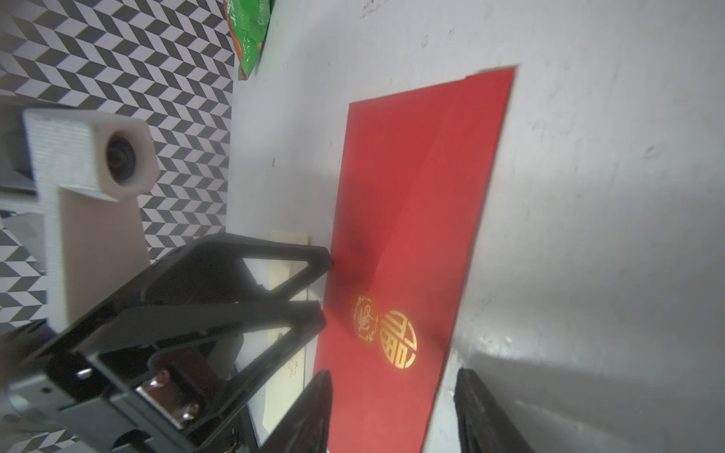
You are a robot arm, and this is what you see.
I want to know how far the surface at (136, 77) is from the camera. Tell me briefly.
Roughly 44.6cm from the viewpoint.
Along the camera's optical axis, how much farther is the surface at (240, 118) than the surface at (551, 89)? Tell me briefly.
36.0cm.
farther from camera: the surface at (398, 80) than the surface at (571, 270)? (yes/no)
Yes.
